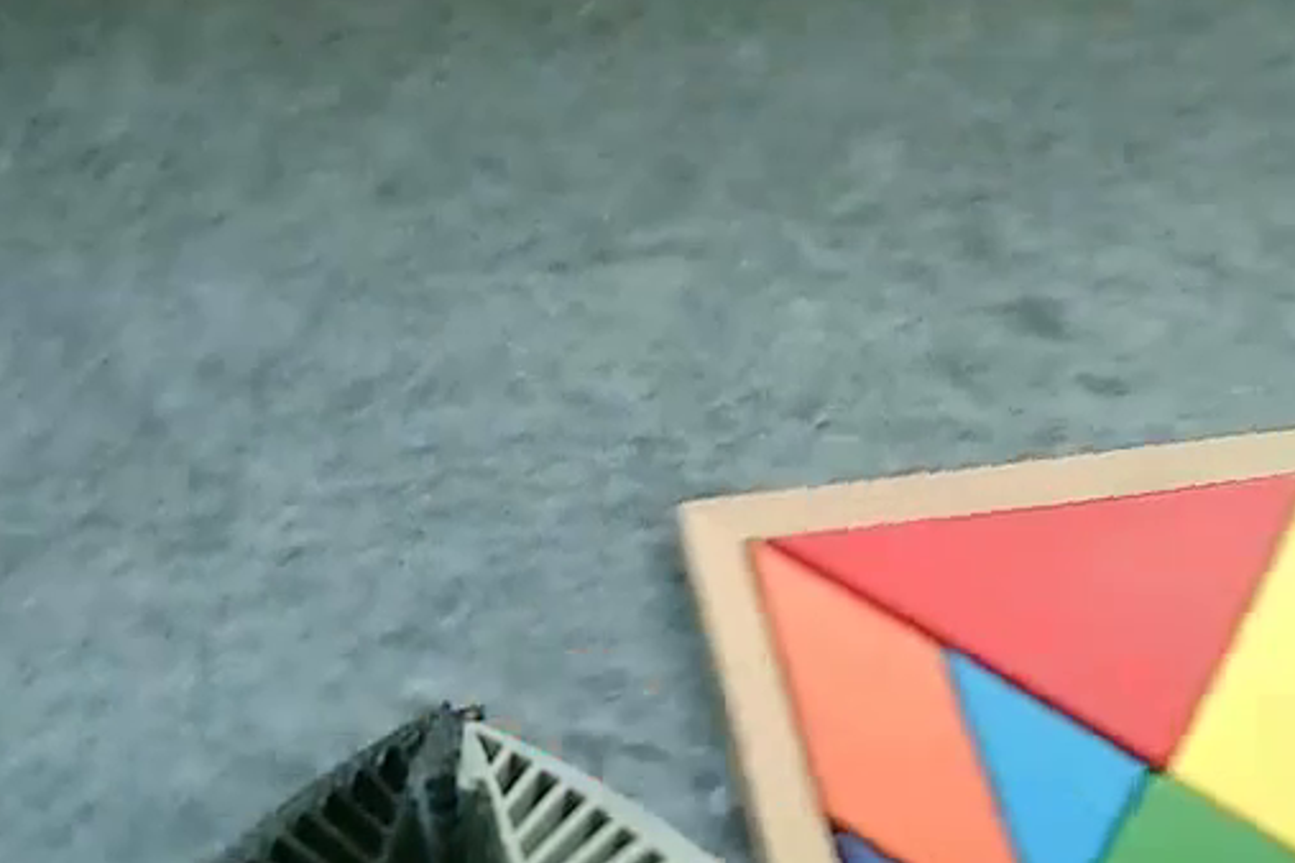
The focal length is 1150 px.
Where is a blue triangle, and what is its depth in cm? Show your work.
Pixel: (1063, 782)
Opposite edges: (997, 797), (1119, 751)
Apparent span = sqrt((1119 - 997)^2 + (797 - 751)^2) = 130 px
Actual span: about 2.0 cm
Depth = focal length * actual span / apparent span = 1150 * 2.0 / 130 = 17.7 cm
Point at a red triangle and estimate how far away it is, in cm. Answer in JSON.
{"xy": [1102, 603], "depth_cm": 18.4}
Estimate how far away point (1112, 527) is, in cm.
19.2
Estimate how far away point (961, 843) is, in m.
0.16
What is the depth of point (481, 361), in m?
0.22
